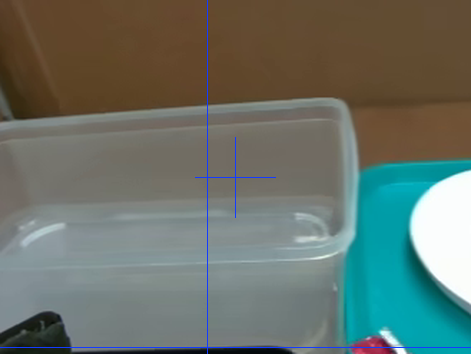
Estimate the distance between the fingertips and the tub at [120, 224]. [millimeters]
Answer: About 370mm.
